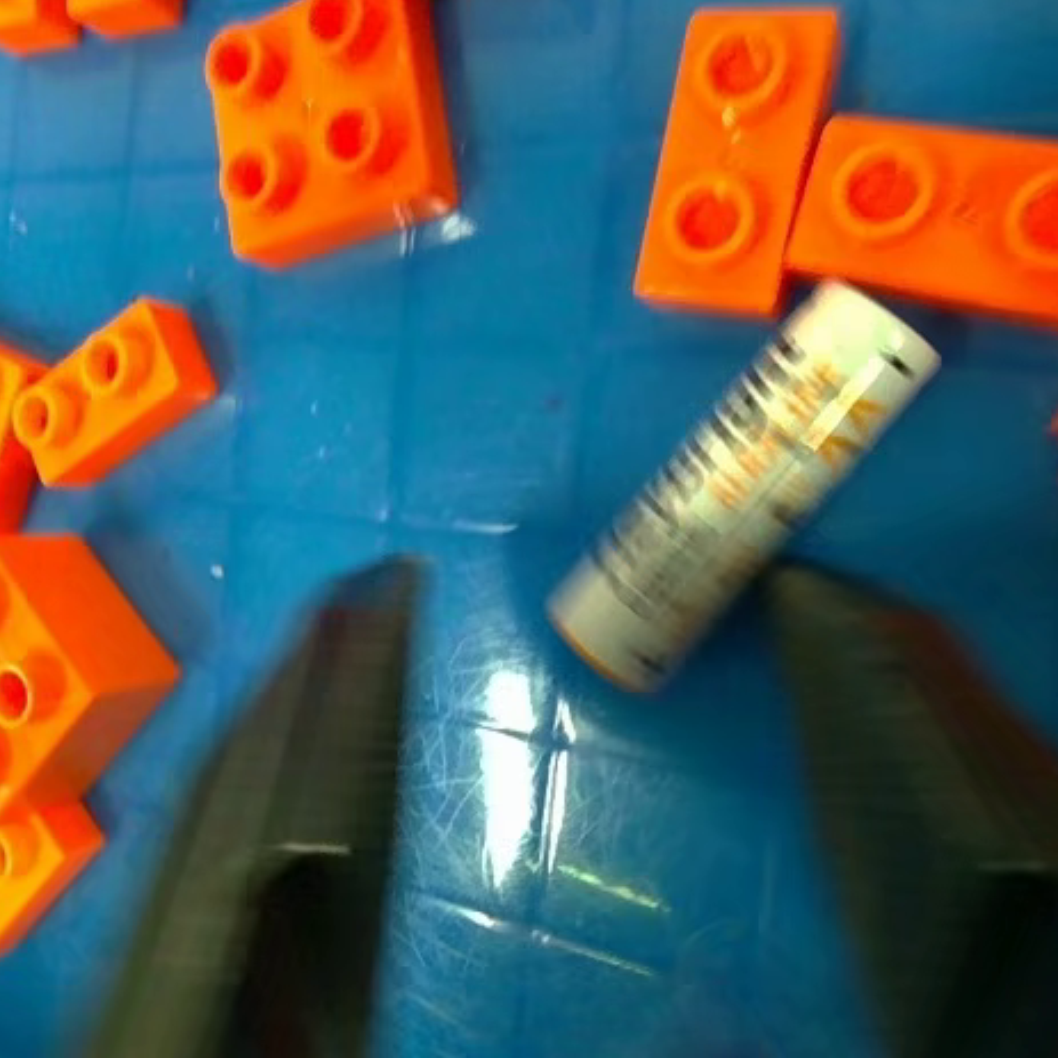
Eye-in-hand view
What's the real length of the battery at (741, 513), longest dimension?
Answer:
5.1 centimetres.
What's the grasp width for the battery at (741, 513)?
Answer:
1.6 centimetres.
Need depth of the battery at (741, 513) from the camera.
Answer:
10.1 centimetres.
